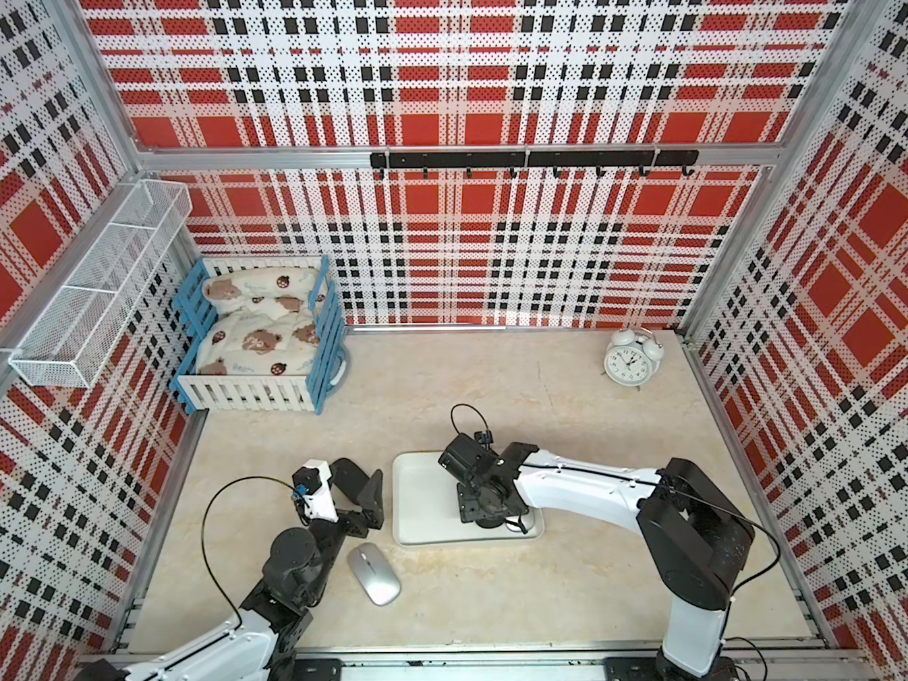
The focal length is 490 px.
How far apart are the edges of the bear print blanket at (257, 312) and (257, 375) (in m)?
0.178
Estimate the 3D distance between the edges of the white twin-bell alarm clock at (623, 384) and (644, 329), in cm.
13.3
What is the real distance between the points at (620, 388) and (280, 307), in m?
0.803
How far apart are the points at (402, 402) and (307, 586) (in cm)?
50.6
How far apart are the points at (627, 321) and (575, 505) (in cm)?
80.2
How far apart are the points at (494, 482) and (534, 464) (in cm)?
6.2
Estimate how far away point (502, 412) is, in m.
1.075
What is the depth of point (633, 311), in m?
1.236
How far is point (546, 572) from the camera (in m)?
0.863
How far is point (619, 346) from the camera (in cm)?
105.5
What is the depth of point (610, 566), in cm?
86.9
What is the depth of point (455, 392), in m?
1.120
